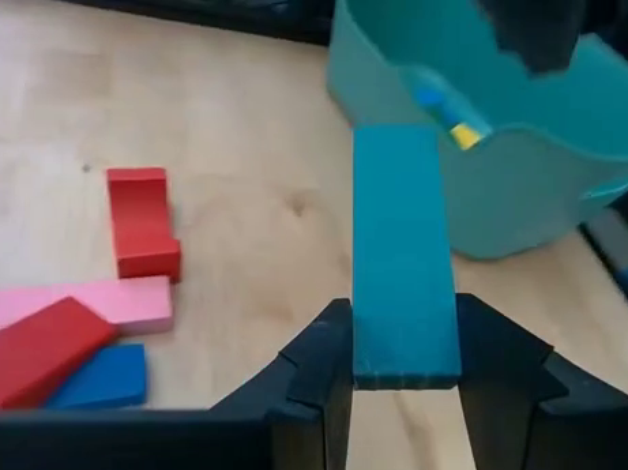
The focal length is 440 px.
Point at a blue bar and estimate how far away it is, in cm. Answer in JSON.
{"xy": [403, 273], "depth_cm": 10.5}
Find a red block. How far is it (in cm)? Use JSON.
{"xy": [140, 225], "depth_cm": 23.5}
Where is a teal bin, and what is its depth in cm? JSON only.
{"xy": [529, 150], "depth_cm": 23.7}
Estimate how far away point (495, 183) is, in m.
0.26
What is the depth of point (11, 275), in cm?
21.3
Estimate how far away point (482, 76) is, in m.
0.45
